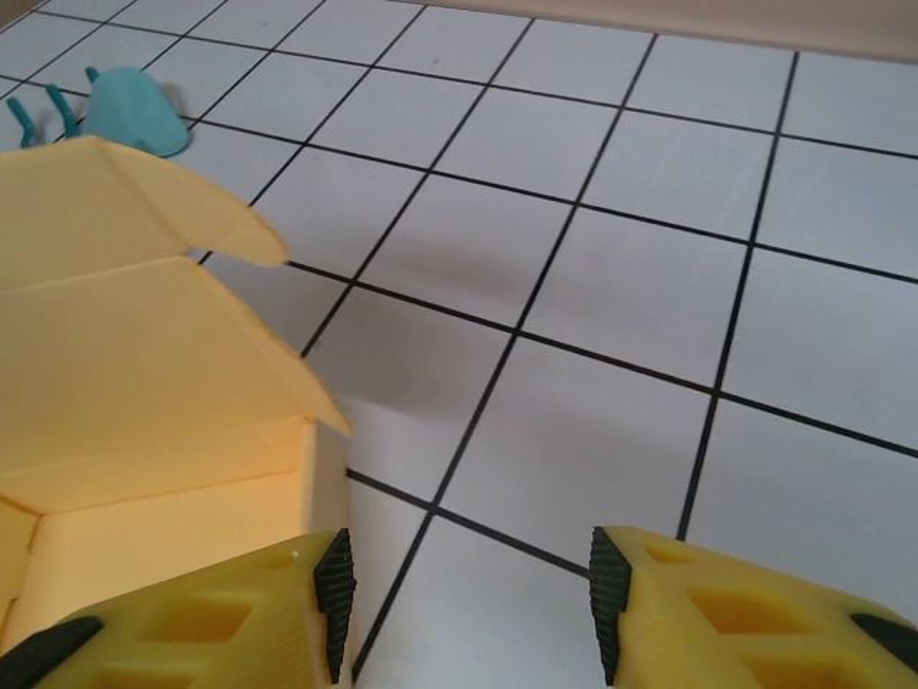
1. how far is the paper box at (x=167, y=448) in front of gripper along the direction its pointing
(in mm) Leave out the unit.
120
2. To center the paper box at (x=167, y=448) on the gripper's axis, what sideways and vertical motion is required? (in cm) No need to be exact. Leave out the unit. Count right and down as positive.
-12, 7
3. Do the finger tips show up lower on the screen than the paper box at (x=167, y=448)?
yes
